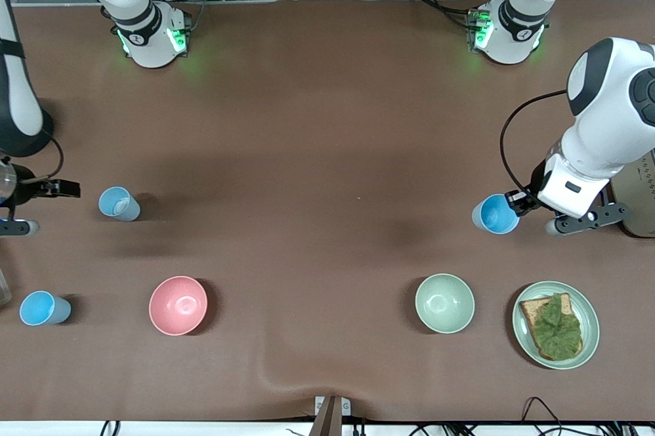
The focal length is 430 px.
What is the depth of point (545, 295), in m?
1.022
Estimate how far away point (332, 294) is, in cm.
103.8
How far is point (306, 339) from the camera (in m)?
1.009
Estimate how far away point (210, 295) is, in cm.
104.6
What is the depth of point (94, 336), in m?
1.022
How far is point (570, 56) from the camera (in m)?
1.265
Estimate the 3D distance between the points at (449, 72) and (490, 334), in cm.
72.9
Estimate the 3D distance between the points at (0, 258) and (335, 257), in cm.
84.7
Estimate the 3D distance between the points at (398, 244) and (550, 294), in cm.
37.3
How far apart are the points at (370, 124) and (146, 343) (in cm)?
79.2
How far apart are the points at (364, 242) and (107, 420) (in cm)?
70.6
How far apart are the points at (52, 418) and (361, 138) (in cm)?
98.9
